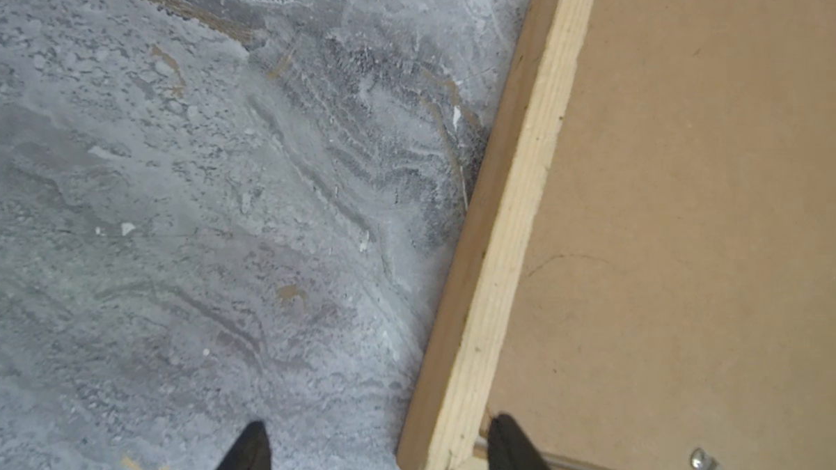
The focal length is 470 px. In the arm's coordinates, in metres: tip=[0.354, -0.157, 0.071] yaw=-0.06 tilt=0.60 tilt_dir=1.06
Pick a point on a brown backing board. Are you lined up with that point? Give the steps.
Brown backing board: at (789, 287)
Going straight down, the gripper lands at: (321, 357)
Gap right in the picture: about 0.196 m
Gap up in the picture: about 0.013 m
Picture right, in the arm's axes = (cos(yaw), sin(yaw)) = (cos(-0.06), sin(-0.06)) = (0.998, -0.060)
Picture up, in the arm's axes = (-sin(yaw), cos(yaw)) = (0.060, 0.998)
Move = gap right * picture right + gap up * picture up = 0.196 * (0.998, -0.060) + 0.013 * (0.060, 0.998) = (0.196, 0.001) m
New position = tip + move = (0.354, -0.157) + (0.196, 0.001) = (0.550, -0.156) m
Distance to move = sqrt(0.196^2 + 0.001^2) = 0.196 m
Lined up (within 0.02 m)? 0.196 >= 0.02, so no
